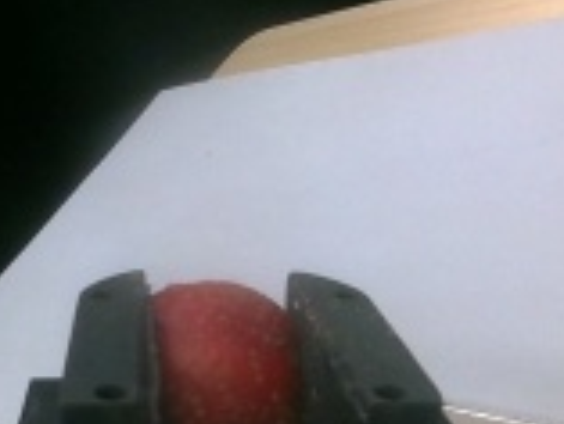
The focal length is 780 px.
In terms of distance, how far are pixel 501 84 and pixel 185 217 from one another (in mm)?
173

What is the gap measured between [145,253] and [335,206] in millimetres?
120

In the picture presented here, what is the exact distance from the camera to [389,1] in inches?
22.56

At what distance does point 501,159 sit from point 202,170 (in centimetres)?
19.2

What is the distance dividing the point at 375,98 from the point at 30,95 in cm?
78.6

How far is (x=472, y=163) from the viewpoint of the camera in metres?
0.34

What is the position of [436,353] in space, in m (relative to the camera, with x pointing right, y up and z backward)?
(0.051, -0.048, -0.272)

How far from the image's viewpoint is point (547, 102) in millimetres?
351

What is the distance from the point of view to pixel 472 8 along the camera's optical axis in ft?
1.64

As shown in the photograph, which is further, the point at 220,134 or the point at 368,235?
the point at 220,134

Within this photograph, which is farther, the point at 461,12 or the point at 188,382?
the point at 461,12

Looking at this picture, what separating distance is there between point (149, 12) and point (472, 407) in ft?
3.51

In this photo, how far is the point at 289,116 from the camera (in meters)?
0.47

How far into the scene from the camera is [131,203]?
0.49 m

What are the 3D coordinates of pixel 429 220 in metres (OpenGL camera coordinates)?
(0.057, -0.004, -0.330)

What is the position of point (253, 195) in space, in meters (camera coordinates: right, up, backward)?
(-0.016, 0.008, -0.418)

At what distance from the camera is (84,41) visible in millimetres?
1151

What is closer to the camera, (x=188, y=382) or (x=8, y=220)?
(x=188, y=382)

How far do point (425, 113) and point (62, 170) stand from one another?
0.82m

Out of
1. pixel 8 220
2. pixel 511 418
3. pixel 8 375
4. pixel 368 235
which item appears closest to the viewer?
pixel 511 418

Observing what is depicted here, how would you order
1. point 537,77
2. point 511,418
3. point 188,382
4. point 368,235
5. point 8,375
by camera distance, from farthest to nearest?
point 8,375 → point 537,77 → point 368,235 → point 511,418 → point 188,382

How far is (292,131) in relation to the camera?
17.81 inches

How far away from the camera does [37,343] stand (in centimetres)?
41.6
